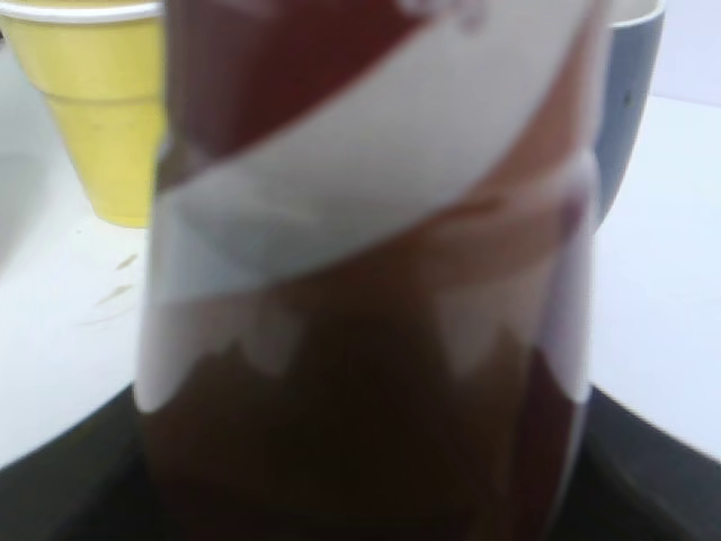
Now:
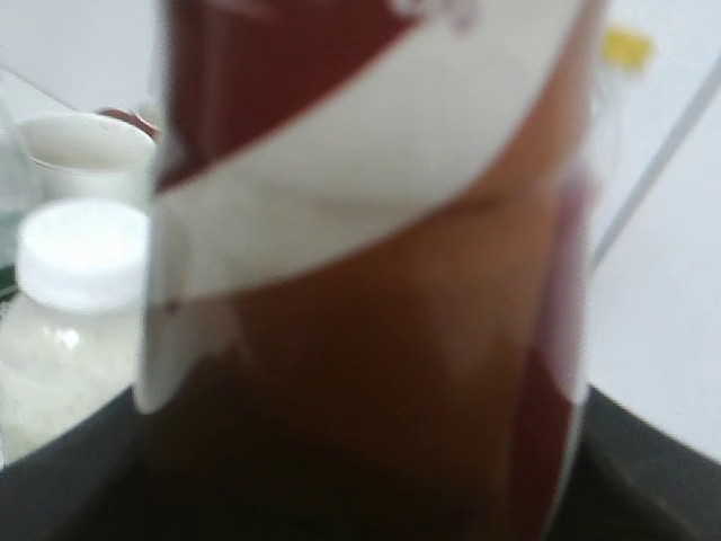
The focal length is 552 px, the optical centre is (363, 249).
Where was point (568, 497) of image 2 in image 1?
on the gripper
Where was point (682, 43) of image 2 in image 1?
out of view
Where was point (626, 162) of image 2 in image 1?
out of view
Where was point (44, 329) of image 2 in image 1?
out of view
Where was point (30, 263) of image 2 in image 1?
out of view
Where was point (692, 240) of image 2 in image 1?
out of view
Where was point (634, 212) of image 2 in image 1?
out of view
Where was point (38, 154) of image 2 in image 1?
out of view
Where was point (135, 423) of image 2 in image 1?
on the gripper
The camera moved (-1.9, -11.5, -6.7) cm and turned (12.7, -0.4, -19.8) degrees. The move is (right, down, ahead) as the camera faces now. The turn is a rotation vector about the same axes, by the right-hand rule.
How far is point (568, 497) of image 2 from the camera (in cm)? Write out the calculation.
Same point in image 1: it moves with the camera, so can't triangulate
Depth ≈ 7.3 cm
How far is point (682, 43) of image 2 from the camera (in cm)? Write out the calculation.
Same point in image 1: out of view, so can't triangulate
Depth ≈ 31.9 cm
